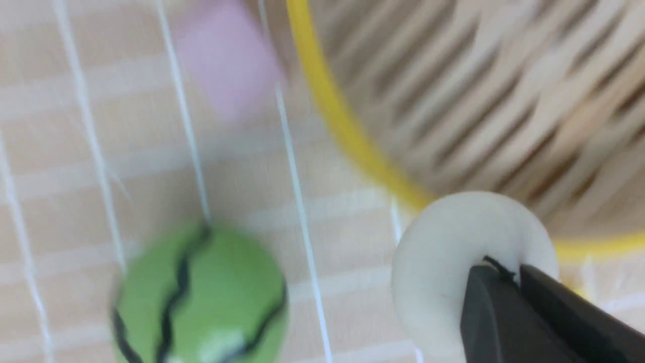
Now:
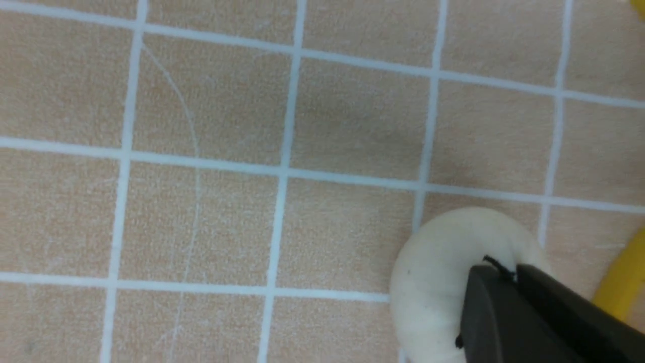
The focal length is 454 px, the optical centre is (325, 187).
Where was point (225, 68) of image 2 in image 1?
out of view
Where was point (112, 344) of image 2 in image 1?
out of view
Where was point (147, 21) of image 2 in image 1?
out of view
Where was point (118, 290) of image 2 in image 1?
out of view
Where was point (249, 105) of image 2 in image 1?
out of view
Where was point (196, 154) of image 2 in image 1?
out of view
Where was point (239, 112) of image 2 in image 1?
out of view
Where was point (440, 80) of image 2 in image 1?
out of view
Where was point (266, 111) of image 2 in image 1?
out of view
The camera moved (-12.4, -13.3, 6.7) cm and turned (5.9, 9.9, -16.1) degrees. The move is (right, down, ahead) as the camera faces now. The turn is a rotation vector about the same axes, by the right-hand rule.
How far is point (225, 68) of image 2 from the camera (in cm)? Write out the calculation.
Match in image 1: out of view, so can't triangulate
Estimated depth ≈ 14.9 cm
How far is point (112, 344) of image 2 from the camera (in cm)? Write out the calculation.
Match in image 1: out of view, so can't triangulate
Estimated depth ≈ 14.4 cm
